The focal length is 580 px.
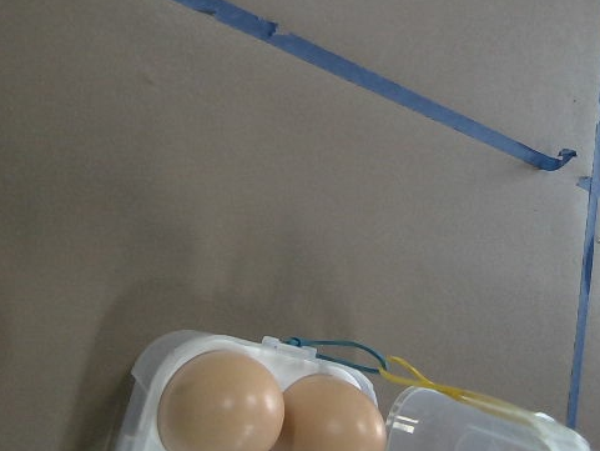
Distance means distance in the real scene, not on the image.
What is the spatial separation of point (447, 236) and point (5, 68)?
23.4cm

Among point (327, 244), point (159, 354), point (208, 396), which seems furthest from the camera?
point (327, 244)

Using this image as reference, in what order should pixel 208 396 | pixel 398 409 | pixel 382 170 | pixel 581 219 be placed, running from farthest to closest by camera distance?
pixel 581 219 → pixel 382 170 → pixel 398 409 → pixel 208 396

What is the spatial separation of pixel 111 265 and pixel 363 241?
0.417 ft

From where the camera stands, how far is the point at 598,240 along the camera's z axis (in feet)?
1.350

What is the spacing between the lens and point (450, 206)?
13.13 inches

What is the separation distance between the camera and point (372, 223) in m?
0.303

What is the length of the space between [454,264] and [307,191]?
0.108 meters

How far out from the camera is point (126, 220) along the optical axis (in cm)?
23.6

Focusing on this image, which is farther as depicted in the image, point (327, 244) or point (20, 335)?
point (327, 244)

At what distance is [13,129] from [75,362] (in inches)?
3.56

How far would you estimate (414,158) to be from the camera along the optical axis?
320 mm

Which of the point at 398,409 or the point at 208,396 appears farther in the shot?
the point at 398,409

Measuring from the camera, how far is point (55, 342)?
221mm

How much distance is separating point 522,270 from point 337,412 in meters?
0.198

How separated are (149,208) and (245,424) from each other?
0.313 feet

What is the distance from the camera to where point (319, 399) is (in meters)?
0.223

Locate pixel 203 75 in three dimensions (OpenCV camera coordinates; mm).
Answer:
(-42, -66, 255)

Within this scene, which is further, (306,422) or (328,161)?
(328,161)

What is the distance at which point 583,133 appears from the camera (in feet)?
1.330

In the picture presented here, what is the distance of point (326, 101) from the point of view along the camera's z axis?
0.289m

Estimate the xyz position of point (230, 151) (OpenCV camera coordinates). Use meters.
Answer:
(-0.031, -0.033, 0.260)

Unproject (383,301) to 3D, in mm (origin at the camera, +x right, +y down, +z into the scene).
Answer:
(44, 40, 306)
